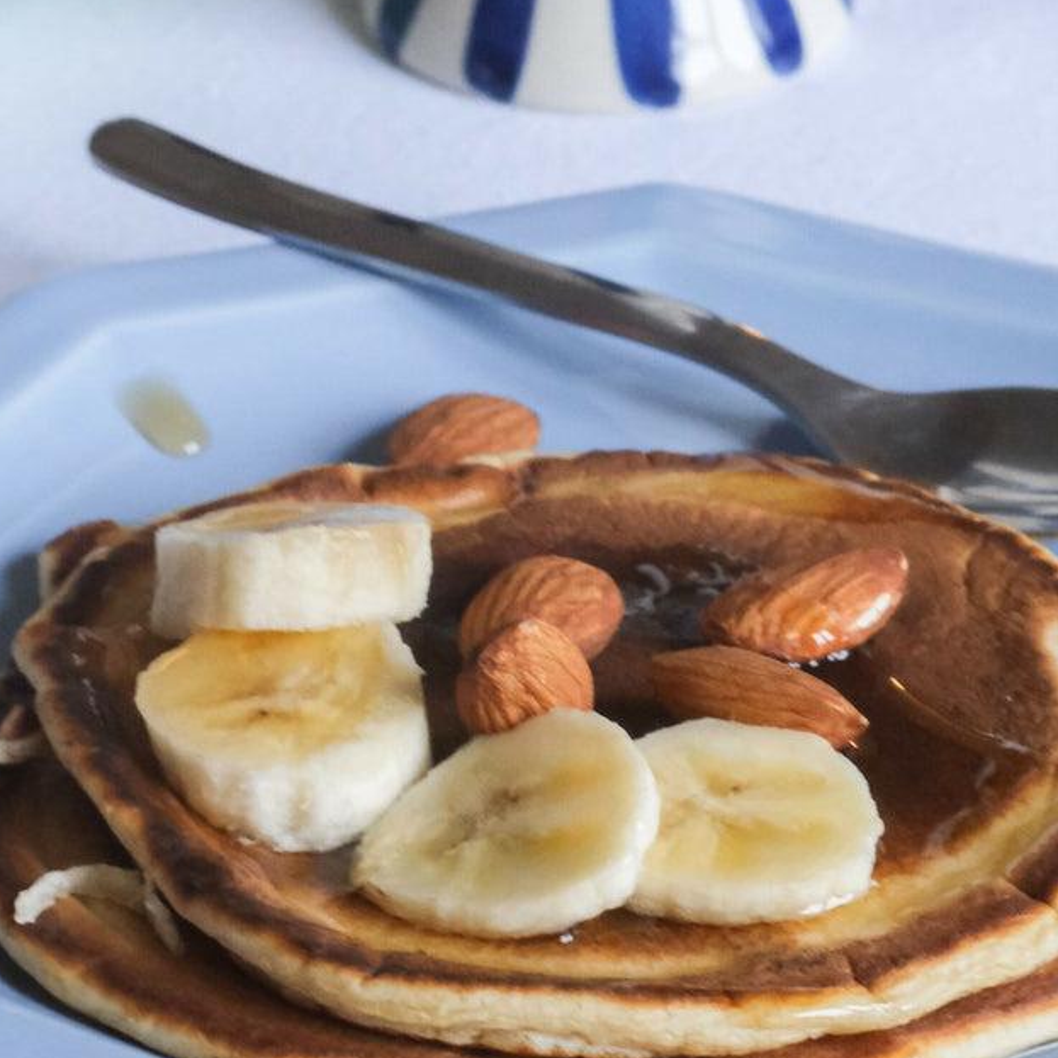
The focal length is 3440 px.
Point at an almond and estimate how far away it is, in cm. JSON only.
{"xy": [810, 605], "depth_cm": 35.8}
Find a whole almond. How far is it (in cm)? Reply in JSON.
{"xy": [751, 693], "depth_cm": 34.6}
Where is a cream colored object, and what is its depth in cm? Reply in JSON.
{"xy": [518, 832], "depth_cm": 32.8}
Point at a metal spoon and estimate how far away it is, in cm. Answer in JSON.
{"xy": [851, 423], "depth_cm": 40.7}
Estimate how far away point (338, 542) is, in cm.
34.9
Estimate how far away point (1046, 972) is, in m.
0.324
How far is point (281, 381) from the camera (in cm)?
41.6
